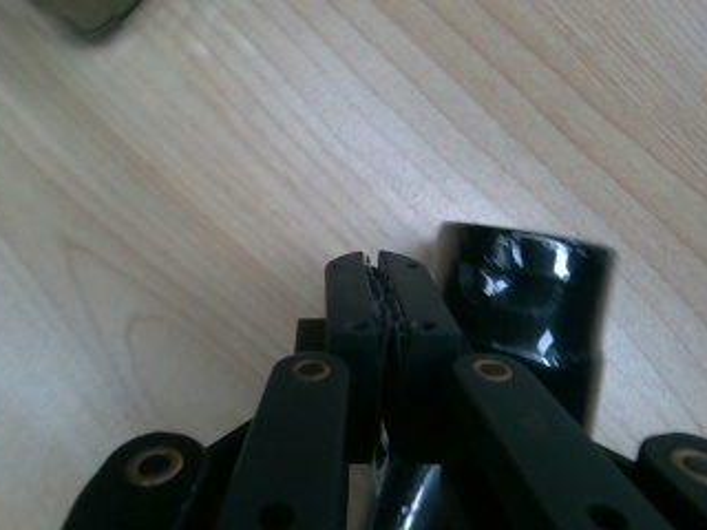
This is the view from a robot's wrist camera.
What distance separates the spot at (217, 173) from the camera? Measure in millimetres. 131 millimetres
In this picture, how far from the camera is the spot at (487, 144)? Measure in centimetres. 13.4 centimetres
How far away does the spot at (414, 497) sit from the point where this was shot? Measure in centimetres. 8.6 centimetres
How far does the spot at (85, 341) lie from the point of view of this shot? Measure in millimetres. 127 millimetres
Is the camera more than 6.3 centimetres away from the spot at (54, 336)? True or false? True
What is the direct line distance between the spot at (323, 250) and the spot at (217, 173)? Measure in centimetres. 3.7 centimetres
